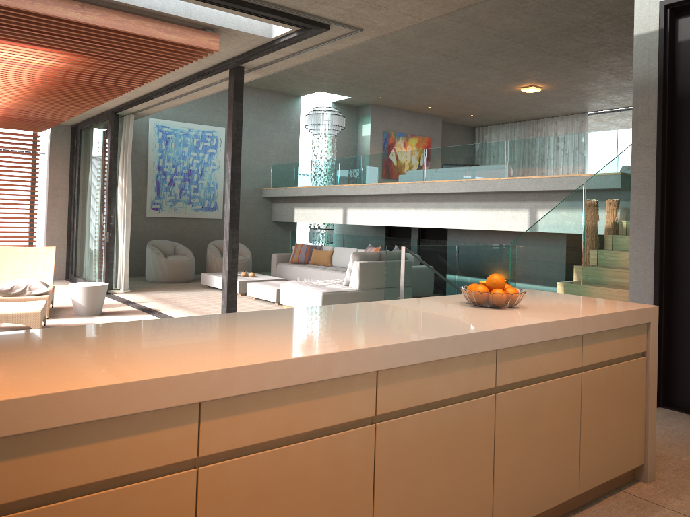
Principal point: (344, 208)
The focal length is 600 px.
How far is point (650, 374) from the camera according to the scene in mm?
3044

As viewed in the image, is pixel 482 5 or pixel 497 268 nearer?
pixel 482 5

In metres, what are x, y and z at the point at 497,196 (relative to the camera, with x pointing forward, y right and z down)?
(9.02, 2.31, -0.18)

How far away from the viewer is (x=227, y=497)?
5.26 feet

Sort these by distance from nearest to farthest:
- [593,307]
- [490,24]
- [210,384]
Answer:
[210,384] → [593,307] → [490,24]

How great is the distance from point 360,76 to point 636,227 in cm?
869

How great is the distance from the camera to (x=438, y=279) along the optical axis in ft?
26.9

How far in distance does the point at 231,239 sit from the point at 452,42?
556cm

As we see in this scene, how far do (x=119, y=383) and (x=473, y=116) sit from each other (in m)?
16.2

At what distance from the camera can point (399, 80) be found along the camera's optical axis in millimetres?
12712

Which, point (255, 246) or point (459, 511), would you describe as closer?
point (459, 511)

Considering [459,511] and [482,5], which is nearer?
[459,511]

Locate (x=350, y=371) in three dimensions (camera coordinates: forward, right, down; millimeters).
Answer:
(1839, 18, 505)

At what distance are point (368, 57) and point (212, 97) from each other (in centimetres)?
408

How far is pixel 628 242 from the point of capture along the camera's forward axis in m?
6.78

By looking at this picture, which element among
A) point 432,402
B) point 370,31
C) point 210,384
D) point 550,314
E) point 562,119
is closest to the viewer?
point 210,384

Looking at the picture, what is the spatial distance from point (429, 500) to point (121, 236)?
8876mm

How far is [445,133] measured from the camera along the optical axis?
705 inches

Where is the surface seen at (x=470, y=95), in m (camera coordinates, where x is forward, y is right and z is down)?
(14.05, 2.97, -2.66)

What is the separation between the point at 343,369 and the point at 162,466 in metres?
0.58

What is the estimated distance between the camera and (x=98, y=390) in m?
1.38

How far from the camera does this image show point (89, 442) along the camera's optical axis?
4.55 feet

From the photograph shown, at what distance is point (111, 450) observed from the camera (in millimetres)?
1416
